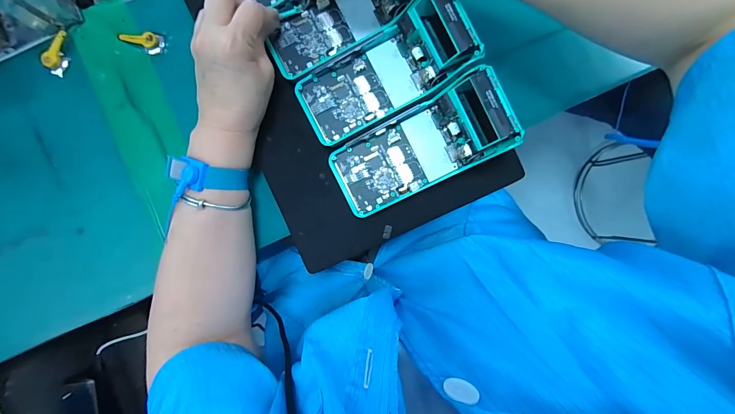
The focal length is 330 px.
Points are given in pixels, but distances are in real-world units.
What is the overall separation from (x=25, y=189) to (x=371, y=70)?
1.301 feet

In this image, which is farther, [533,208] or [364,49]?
[533,208]

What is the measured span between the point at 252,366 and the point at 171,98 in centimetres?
29.6

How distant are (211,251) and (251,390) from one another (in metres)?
0.125

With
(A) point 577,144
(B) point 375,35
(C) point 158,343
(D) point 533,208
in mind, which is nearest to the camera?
(C) point 158,343

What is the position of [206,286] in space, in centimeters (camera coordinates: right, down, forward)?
(-14.7, 7.3, 30.5)

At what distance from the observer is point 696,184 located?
0.655 ft

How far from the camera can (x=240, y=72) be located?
11.31 inches

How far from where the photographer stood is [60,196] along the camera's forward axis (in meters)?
0.361

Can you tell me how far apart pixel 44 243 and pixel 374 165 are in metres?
0.379

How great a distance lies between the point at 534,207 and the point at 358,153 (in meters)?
1.022

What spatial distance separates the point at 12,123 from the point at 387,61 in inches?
16.10

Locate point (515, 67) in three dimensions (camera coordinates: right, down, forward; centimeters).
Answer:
(16.4, -15.4, 36.9)

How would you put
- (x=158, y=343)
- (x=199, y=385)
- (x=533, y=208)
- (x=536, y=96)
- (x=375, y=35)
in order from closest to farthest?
(x=199, y=385) → (x=158, y=343) → (x=375, y=35) → (x=536, y=96) → (x=533, y=208)

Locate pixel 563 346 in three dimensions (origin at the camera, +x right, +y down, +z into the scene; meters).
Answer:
(0.114, 0.081, 0.195)

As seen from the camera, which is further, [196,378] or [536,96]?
[536,96]

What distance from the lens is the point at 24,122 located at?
35.9 cm

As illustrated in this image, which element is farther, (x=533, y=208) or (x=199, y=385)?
(x=533, y=208)

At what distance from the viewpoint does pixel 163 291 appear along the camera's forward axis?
30.3cm

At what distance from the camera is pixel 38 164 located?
0.361 meters

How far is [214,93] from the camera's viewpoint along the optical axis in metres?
0.297

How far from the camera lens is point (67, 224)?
0.362 meters

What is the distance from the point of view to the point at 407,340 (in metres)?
0.245
